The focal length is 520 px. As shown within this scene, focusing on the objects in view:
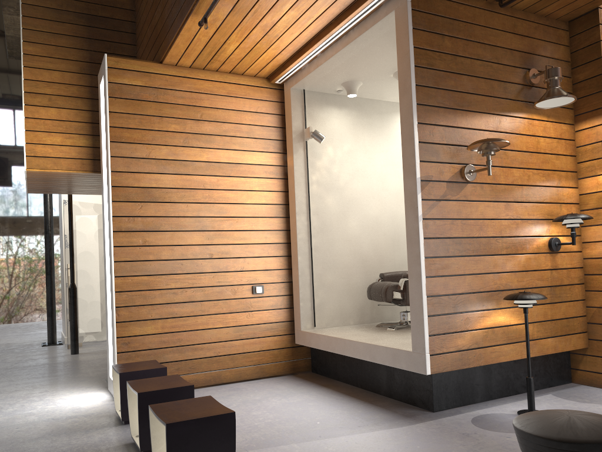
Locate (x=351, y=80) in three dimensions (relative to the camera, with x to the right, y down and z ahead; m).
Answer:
(0.50, -1.69, 5.15)

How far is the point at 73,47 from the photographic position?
5.64m

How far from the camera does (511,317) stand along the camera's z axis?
12.9 ft

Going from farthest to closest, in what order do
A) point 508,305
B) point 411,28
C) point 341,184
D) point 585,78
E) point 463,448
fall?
point 341,184
point 585,78
point 508,305
point 411,28
point 463,448

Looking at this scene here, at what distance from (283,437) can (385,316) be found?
259 centimetres

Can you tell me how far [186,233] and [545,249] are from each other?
3131 mm

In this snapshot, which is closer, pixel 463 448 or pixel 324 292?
pixel 463 448

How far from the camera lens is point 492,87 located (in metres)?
3.97

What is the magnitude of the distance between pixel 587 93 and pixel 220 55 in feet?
10.4

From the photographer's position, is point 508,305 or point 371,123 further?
point 371,123

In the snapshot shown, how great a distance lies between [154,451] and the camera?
2765 mm

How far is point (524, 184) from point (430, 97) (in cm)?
108

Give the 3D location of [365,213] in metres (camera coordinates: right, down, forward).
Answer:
(0.70, -0.42, 5.63)

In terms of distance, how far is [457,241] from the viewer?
3.73 m

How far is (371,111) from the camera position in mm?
5733

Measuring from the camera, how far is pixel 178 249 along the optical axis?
192 inches

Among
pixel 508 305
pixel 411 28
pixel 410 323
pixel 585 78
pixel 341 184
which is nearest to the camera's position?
pixel 411 28

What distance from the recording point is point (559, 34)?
4.36 meters

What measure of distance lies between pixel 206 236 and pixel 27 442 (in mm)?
2270

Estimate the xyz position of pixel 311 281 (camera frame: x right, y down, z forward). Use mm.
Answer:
(104, 300, 5287)

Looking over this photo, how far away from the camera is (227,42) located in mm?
4500

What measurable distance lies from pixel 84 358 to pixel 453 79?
5.91 m

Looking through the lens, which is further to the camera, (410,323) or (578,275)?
(410,323)
